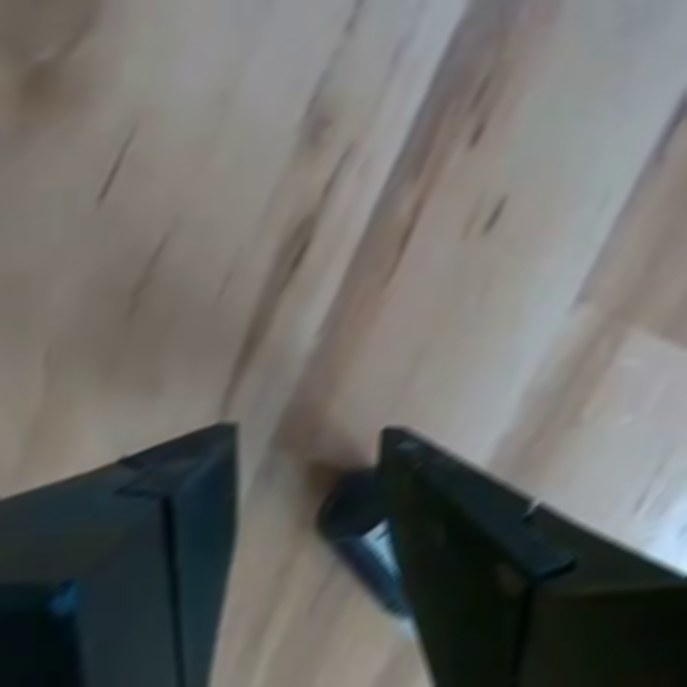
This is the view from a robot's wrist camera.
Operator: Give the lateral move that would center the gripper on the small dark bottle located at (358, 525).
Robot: right by 0.4 inches
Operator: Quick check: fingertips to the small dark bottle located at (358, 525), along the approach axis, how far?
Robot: 0.3 inches
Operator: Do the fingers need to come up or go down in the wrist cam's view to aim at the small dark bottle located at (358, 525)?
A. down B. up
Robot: A
